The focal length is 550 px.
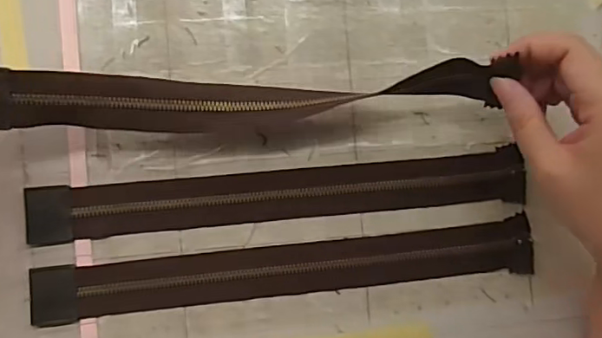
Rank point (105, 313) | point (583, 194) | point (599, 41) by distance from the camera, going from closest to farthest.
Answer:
point (583, 194), point (105, 313), point (599, 41)

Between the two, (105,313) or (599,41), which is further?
(599,41)

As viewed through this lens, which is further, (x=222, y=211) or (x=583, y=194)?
(x=222, y=211)

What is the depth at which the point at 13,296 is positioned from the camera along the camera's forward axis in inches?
13.38

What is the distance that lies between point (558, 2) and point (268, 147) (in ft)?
0.737

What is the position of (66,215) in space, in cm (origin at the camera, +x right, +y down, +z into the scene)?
(-14.5, 2.9, 34.1)

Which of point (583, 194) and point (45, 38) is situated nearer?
point (583, 194)

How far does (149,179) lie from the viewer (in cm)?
35.3

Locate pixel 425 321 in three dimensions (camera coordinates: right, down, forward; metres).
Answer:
(0.083, 0.102, 0.367)

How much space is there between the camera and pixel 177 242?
35.3cm

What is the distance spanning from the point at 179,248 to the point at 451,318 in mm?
186

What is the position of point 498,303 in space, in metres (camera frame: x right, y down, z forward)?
(0.133, 0.091, 0.374)

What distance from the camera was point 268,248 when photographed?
1.179 ft

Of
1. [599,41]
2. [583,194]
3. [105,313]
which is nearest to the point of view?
[583,194]

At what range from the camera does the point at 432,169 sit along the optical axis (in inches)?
14.82

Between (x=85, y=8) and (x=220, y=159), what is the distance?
0.129 metres

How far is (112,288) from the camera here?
0.345m

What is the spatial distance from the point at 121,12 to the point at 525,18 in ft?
0.888

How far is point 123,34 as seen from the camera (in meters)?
0.354

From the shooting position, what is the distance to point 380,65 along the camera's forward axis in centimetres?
37.2

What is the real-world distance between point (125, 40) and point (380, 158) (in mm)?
183

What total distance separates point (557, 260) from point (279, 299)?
7.36 inches

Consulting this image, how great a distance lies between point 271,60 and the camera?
0.364 m
